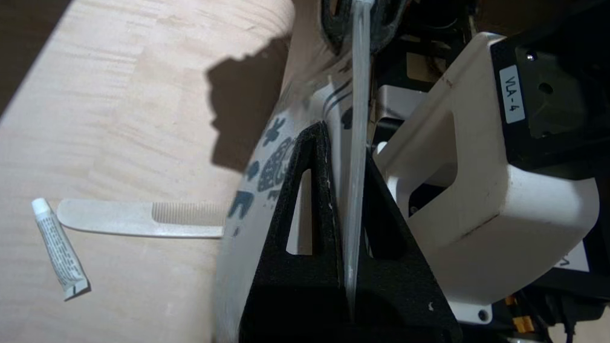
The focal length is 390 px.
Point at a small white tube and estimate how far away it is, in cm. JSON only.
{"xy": [66, 265], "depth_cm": 25.2}
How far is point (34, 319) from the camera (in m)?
0.244
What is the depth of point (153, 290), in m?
0.267
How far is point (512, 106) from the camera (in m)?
0.229
